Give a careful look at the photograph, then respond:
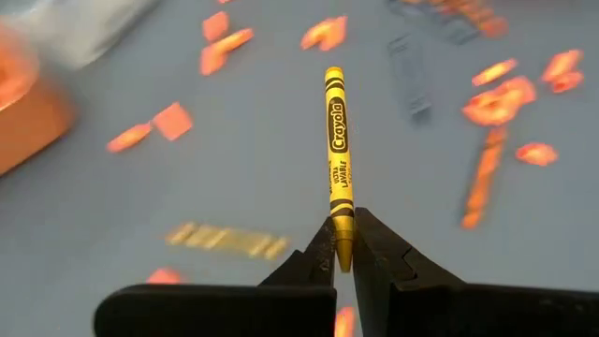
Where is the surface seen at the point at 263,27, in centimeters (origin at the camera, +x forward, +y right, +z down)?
(30.4, -3.9, -14.5)

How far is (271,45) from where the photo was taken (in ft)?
0.971

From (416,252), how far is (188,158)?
22.5cm

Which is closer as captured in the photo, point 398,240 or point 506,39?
point 398,240

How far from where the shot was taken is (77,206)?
246 mm

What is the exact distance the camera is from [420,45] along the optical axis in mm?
291

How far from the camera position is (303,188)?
0.805ft

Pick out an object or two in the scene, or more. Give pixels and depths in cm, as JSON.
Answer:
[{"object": "yellow crayon", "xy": [334, 140], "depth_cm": 11.4}]

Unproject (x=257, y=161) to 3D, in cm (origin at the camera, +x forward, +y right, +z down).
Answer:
(25.4, -3.7, -0.8)

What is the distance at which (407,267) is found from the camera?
6.5 cm

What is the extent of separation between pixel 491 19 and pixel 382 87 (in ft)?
0.459

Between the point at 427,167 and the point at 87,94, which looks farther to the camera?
the point at 87,94

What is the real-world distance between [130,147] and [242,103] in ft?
0.343

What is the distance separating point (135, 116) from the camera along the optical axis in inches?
10.75

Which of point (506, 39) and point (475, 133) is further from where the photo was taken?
point (506, 39)

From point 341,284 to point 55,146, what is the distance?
293 mm

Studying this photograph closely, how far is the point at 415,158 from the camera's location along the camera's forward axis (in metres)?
0.252

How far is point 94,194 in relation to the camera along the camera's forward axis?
0.249 meters
